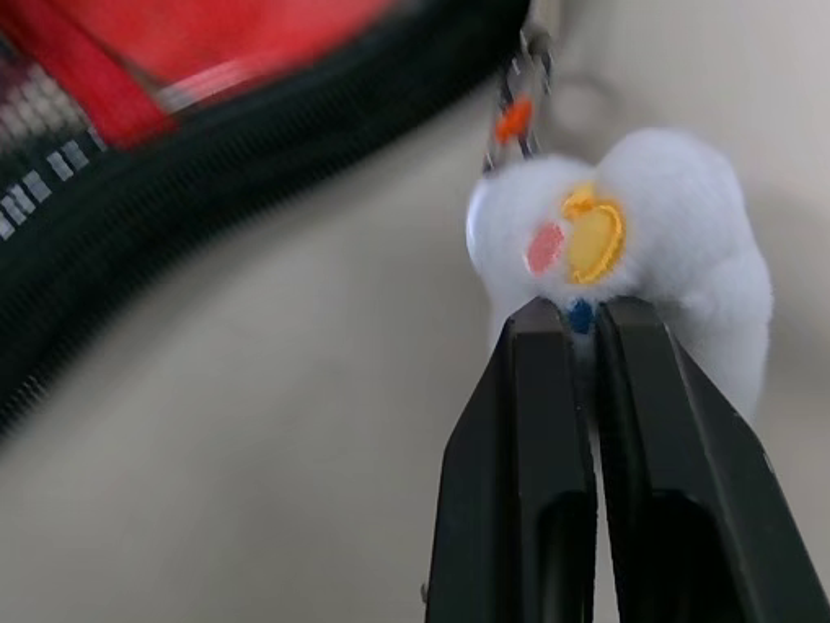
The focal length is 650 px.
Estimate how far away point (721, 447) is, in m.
0.066
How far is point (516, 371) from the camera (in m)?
0.072
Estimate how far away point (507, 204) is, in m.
0.103
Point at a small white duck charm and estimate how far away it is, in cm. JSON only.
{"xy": [685, 217], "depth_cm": 9.1}
